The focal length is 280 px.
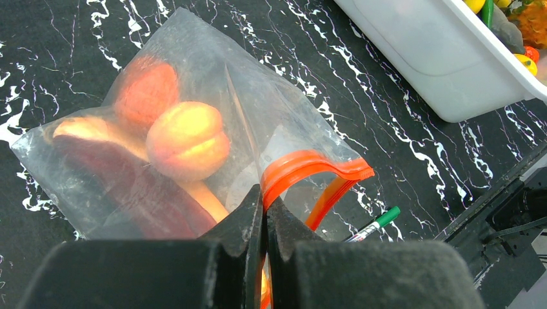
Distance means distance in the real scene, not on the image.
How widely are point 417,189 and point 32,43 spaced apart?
1.736 feet

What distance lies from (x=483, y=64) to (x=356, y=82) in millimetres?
162

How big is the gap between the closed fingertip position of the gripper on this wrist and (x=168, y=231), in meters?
0.164

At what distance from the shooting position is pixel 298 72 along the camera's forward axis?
1.350 feet

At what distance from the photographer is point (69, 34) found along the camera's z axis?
0.330 metres

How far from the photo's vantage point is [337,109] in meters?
0.412

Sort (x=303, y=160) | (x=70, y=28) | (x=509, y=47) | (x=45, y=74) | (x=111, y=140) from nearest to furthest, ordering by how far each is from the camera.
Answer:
(x=303, y=160) → (x=111, y=140) → (x=45, y=74) → (x=70, y=28) → (x=509, y=47)

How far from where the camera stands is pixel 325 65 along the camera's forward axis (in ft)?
1.415

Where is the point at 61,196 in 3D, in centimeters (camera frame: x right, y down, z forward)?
(-20.8, 3.9, 27.7)

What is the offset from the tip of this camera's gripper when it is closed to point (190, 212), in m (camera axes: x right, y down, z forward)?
(-0.073, 0.035, 0.121)

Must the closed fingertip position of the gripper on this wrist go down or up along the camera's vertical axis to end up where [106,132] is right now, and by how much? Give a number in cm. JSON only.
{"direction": "up", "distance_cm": 4.5}

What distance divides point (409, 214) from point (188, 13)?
41.7 cm

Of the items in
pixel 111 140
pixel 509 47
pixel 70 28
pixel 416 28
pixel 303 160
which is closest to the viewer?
pixel 303 160

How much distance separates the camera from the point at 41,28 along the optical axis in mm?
322

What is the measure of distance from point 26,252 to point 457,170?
567 mm

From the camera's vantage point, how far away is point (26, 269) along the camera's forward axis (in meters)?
0.252

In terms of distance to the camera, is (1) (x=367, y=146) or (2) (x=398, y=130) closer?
(1) (x=367, y=146)

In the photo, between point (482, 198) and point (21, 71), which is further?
point (482, 198)

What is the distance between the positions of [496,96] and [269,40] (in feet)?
1.066

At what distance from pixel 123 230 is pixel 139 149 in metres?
0.082

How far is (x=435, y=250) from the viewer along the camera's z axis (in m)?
0.036

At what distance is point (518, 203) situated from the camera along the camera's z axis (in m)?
0.451

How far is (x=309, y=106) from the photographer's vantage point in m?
0.397

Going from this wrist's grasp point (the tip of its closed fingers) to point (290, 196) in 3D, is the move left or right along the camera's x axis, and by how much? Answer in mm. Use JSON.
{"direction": "right", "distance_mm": 29}

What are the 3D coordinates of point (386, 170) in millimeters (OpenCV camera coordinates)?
(172, 20, 405)

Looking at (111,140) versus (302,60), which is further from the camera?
(302,60)

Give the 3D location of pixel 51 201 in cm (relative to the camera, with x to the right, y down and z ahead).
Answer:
(-21.6, 4.4, 27.3)
